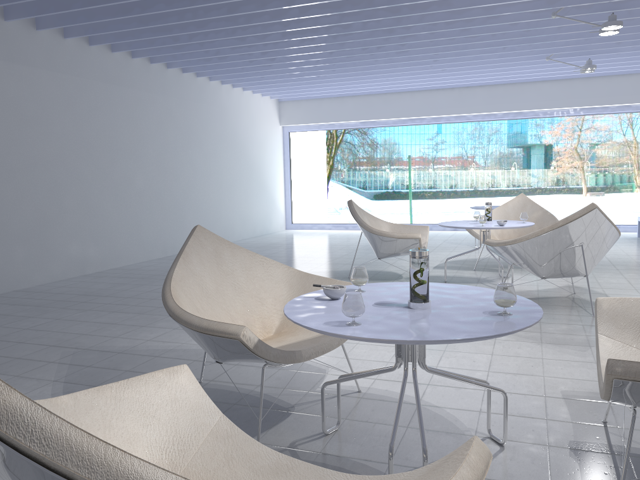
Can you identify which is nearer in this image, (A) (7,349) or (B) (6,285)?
(A) (7,349)

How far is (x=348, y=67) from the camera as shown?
7601 mm

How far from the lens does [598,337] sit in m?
2.05

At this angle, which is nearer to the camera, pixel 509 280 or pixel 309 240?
pixel 509 280

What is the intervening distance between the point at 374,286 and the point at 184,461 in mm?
1086

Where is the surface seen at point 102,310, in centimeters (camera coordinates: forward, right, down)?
(429, -166, 54)

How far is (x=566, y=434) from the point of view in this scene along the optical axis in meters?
2.05

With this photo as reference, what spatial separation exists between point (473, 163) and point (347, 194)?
2.71 m

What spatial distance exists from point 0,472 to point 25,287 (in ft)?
17.0

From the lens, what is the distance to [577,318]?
3.70m

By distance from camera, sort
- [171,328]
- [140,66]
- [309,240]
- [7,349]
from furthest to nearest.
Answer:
[309,240] > [140,66] > [171,328] > [7,349]

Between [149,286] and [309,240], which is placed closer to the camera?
[149,286]

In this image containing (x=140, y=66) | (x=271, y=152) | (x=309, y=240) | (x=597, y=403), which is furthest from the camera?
(x=271, y=152)

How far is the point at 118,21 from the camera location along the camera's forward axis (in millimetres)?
5498

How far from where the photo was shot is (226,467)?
1.28 m

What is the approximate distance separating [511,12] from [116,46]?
4.25 metres

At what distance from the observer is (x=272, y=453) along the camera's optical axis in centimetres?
133

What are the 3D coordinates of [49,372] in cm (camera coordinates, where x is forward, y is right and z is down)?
(289, -139, 68)

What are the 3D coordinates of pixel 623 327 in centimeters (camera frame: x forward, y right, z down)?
(207, 112, 32)

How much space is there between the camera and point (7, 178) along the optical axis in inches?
203

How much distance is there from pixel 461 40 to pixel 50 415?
257 inches

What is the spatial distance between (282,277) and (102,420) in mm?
1501

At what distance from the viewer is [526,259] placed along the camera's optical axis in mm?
3975
